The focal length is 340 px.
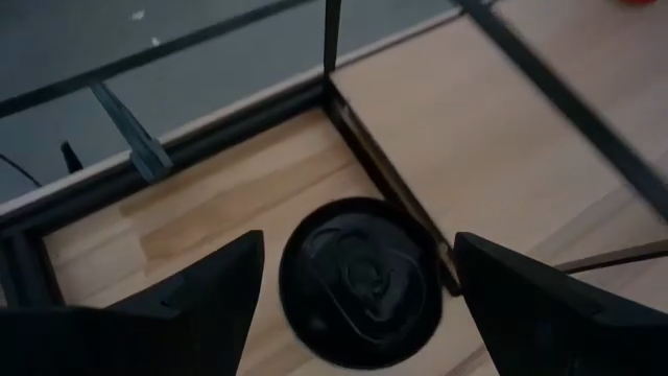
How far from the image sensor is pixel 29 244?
23.9 cm

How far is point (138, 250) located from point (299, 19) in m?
1.447

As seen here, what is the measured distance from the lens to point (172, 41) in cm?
136.6

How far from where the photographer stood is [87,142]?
1.172 meters

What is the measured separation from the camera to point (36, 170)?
1124 millimetres

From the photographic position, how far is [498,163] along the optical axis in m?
0.256

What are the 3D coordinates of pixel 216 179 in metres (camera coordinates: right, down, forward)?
(-0.099, -0.010, 0.279)

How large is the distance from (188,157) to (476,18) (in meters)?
0.288

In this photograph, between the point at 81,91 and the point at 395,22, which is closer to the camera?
the point at 81,91

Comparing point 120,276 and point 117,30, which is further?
point 117,30

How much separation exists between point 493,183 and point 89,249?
0.305m

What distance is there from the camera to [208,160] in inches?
11.17

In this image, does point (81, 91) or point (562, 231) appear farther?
point (81, 91)

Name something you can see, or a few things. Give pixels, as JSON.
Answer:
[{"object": "black-topped can", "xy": [359, 298]}]

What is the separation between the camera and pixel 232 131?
0.288 m

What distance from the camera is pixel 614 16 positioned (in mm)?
327

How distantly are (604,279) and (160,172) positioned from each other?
0.366 metres

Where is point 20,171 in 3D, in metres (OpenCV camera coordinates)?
(-1.055, -0.066, 1.116)
